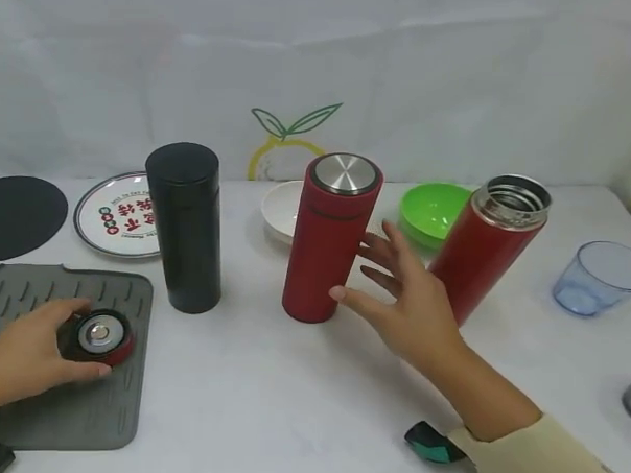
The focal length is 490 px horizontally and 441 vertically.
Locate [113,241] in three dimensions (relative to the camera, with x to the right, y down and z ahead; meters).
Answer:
(-0.266, 0.007, 0.609)

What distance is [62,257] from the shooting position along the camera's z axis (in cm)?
57.8

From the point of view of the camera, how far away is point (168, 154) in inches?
16.05

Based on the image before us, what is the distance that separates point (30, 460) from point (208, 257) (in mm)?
277

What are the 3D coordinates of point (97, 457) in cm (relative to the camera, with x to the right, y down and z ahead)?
(-20.5, 23.5, 42.8)

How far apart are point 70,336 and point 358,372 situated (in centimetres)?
31.1

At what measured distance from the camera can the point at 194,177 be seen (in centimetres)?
41.2

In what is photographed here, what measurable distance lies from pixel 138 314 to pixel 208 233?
0.16 metres

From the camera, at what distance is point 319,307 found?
21.70 inches

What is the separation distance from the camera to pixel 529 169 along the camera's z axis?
791mm

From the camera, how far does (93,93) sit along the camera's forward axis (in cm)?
59.5

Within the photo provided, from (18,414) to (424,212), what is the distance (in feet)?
1.76

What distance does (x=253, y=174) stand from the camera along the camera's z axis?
714 millimetres

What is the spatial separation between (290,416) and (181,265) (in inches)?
7.95

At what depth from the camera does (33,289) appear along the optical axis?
54.2 centimetres

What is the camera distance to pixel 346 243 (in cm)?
48.6

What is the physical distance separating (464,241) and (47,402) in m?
0.45

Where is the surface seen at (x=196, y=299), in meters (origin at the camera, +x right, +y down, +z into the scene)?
(-0.134, 0.079, 0.543)
